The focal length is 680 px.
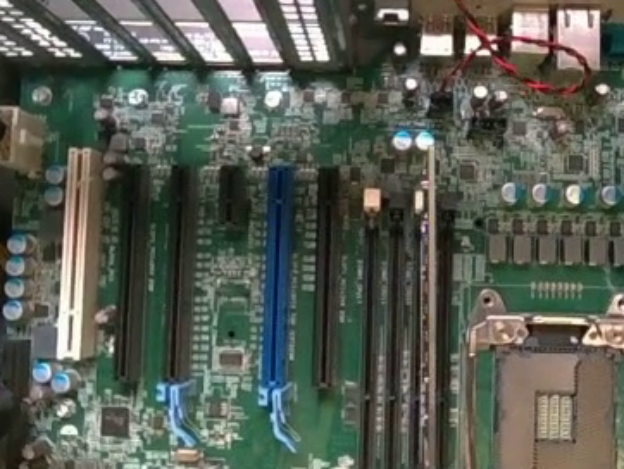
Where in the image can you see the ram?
[433,316]

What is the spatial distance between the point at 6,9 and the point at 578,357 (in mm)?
253

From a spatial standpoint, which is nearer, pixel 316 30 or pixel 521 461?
pixel 316 30

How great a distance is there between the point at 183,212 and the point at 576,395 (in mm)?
180

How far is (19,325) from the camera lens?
0.978 feet

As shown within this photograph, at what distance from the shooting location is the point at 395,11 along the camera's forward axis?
26.5 centimetres

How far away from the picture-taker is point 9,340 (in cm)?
28.7

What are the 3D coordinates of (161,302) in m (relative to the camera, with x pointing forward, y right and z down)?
(0.293, -0.063, 0.029)

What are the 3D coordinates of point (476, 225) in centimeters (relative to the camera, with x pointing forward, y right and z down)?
(28.2, 7.0, -0.4)

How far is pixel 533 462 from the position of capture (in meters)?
0.271

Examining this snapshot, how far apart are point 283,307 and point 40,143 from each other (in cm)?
12.4

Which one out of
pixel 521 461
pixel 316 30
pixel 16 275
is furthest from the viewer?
pixel 16 275

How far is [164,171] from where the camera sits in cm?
29.8

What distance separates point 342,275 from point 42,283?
0.127 meters

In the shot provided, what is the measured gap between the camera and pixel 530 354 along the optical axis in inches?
10.80

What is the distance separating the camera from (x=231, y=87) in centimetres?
29.8

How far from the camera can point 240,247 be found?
292 mm

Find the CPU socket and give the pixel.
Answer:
(554, 409)
